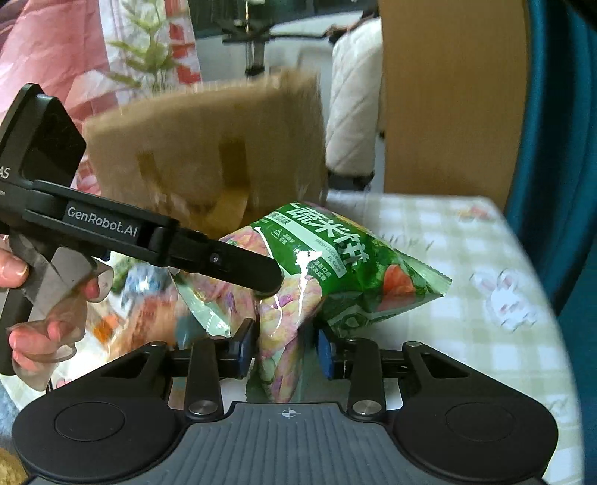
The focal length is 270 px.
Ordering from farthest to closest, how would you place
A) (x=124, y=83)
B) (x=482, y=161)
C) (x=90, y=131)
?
(x=124, y=83) > (x=482, y=161) > (x=90, y=131)

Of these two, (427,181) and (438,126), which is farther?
(427,181)

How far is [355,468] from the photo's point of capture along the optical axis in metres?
0.039

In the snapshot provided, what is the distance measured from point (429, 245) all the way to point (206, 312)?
331 mm

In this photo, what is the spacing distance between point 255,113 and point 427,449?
255 millimetres

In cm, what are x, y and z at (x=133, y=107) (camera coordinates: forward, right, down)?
(23.9, -16.8, -17.0)

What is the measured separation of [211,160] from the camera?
0.870 feet

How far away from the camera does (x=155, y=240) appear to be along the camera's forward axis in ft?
0.341

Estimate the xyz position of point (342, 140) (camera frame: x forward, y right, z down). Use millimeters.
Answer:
(784, 175, -371)

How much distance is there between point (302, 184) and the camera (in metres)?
0.282

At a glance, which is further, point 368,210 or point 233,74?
point 233,74

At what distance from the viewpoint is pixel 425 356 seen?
0.260 feet

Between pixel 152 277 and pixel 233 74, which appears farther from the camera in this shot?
pixel 233 74

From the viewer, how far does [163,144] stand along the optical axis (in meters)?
0.263

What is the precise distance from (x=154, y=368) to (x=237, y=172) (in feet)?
0.761

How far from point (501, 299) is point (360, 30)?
80.3 cm

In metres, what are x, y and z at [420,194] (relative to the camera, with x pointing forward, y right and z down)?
(0.612, 0.330, -0.163)

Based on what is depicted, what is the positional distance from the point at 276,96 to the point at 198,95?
0.249 ft

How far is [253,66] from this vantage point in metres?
1.112

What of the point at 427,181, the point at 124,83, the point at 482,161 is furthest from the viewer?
the point at 124,83

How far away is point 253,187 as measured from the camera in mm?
277

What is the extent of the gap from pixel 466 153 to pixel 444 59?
0.672 feet

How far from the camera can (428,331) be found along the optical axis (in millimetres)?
254
